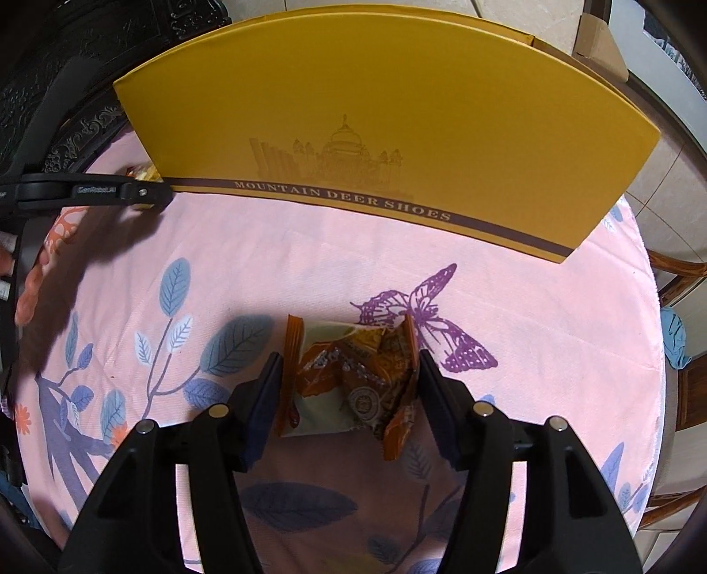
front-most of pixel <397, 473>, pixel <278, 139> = pixel <397, 473>
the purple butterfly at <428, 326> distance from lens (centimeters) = 14.0
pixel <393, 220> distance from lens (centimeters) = 17.3
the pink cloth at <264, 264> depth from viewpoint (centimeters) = 16.0
